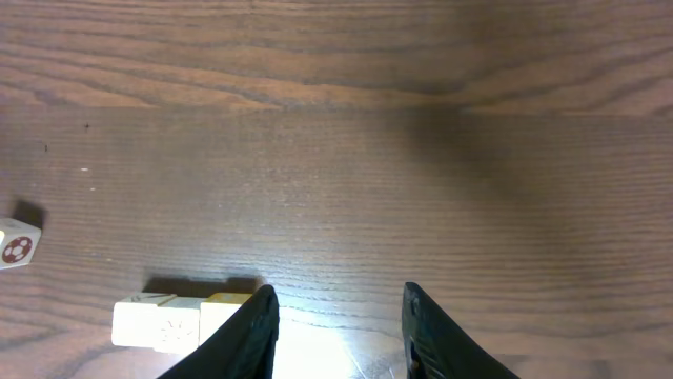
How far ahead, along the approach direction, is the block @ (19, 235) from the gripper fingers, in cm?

about 14.2 cm

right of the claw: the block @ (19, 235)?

no

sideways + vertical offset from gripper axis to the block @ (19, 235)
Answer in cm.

left: 23.6 cm, then down: 6.7 cm

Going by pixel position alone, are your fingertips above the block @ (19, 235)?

no

